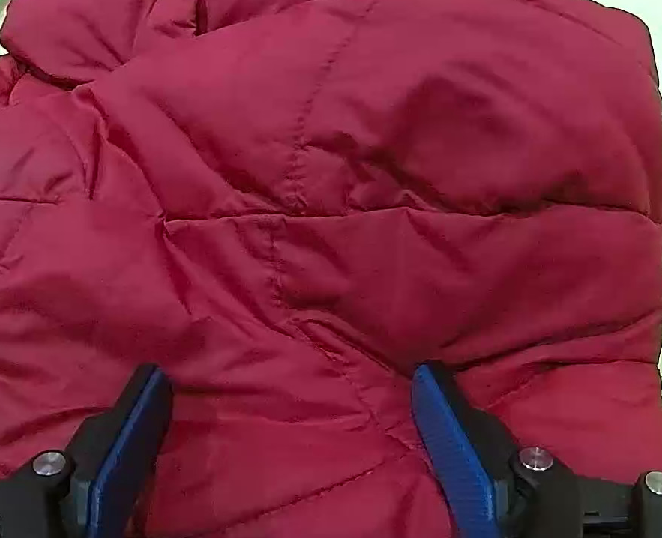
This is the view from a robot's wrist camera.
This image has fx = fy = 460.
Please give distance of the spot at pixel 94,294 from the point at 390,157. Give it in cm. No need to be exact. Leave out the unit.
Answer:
8
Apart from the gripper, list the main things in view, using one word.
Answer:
Fabric
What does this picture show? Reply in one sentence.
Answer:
A two-fingered gripper with blue pads is positioned over a crumpled, padded red fabric item with stitched seams.
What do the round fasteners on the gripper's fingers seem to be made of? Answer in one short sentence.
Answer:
They seem to be made of metal.
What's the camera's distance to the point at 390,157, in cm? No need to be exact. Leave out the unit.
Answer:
11
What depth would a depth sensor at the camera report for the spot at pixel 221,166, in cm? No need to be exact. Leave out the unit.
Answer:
12
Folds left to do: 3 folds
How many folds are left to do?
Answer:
3 folds
